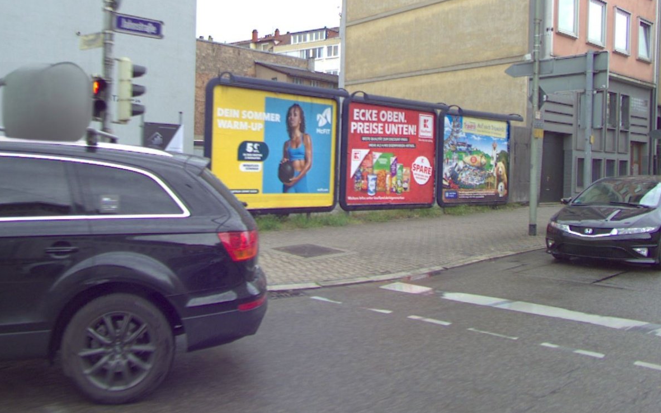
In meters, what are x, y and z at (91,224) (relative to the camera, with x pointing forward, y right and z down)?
(3.48, -1.55, 0.12)

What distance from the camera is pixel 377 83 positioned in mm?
25661

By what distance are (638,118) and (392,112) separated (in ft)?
53.1

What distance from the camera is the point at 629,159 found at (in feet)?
84.1

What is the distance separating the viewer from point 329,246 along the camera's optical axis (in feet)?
34.0

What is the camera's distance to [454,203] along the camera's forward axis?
55.8 ft

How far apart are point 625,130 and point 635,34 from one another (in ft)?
13.1

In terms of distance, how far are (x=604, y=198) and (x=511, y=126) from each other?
7.66 metres

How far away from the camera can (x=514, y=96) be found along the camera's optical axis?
68.4 feet

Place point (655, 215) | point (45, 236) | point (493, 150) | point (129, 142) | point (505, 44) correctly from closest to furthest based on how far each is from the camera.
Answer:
point (45, 236) → point (129, 142) → point (655, 215) → point (493, 150) → point (505, 44)

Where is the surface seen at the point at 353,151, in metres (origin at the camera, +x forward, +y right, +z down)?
(14.09, 0.57, -1.35)

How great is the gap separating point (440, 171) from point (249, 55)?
4178cm

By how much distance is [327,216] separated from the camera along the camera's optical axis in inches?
538

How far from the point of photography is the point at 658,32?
2642cm

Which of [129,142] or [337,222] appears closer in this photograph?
[129,142]

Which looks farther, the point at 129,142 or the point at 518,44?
the point at 518,44

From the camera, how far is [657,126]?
89.0ft

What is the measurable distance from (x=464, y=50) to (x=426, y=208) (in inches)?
346

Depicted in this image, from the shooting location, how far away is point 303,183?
13.1 m

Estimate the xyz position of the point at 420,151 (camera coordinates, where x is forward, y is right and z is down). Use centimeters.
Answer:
(1589, 251, -150)

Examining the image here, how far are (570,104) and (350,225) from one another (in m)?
12.3

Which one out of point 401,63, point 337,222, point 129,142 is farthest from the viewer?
point 401,63

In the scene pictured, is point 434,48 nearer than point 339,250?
No
